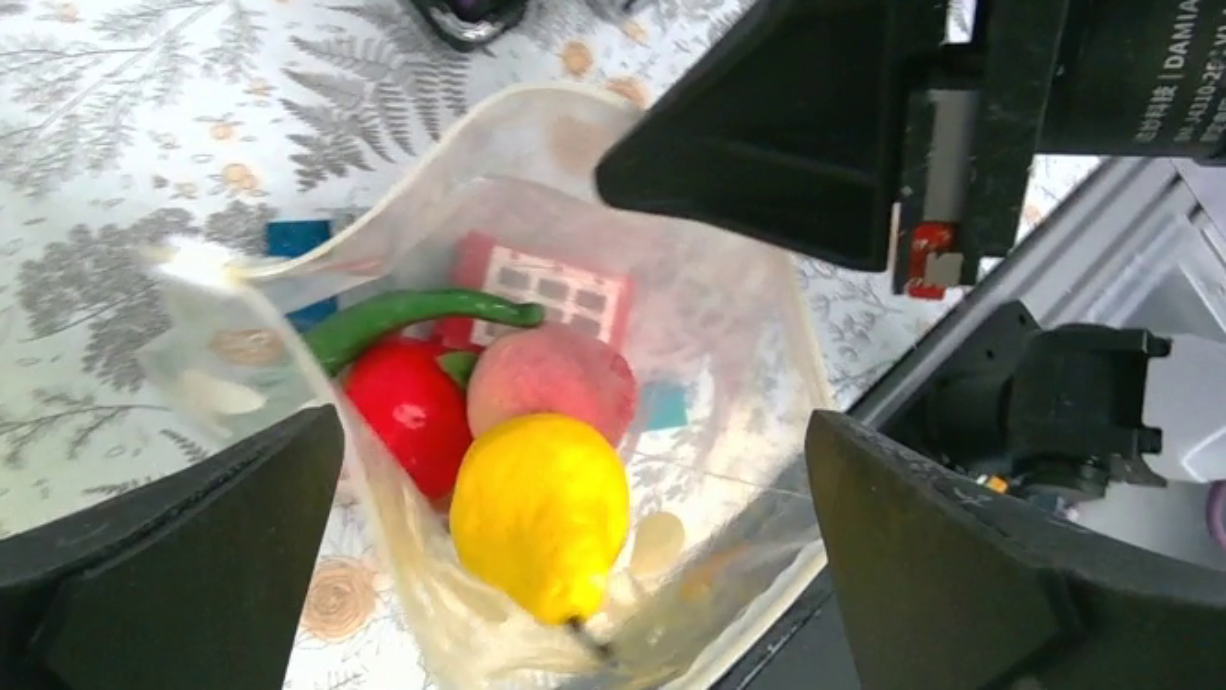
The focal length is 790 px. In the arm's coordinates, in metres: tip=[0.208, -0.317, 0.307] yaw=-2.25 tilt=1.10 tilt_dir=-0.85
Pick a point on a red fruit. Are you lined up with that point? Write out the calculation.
Red fruit: pixel (411, 409)
Where the gripper would land, going straight down: (428, 462)
Offset right in the image ≈ -0.008 m
Offset up in the image ≈ 0.023 m
Image right, in the arm's axes = (cos(yaw), sin(yaw)) = (cos(-2.25), sin(-2.25)) = (-0.628, -0.778)
Image up, in the arm's axes = (-sin(yaw), cos(yaw)) = (0.778, -0.628)
Move = offset right × image right + offset up × image up = -0.008 × (-0.628, -0.778) + 0.023 × (0.778, -0.628) = (0.023, -0.008) m
Goal = tip + move = (0.208, -0.317) + (0.023, -0.008) = (0.231, -0.325) m
Distance to move = √(0.023² + (-0.008)²) = 0.024 m
Lined up (within 0.02 m)? 0.024 ≥ 0.02, so no
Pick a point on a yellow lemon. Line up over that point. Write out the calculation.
Yellow lemon: pixel (542, 512)
Where the gripper would land, going straight down: (428, 462)
Offset right in the image ≈ 0.027 m
Offset up in the image ≈ -0.019 m
Image right, in the arm's axes = (cos(yaw), sin(yaw)) = (cos(-2.25), sin(-2.25)) = (-0.628, -0.778)
Image up, in the arm's axes = (-sin(yaw), cos(yaw)) = (0.778, -0.628)
Move = offset right × image right + offset up × image up = 0.027 × (-0.628, -0.778) + (-0.019) × (0.778, -0.628) = (-0.032, -0.009) m
Goal = tip + move = (0.208, -0.317) + (-0.032, -0.009) = (0.176, -0.326) m
Distance to move = √((-0.032)² + (-0.009)²) = 0.033 m
Lined up before the move (within 0.02 m)? 0.033 ≥ 0.02, so no
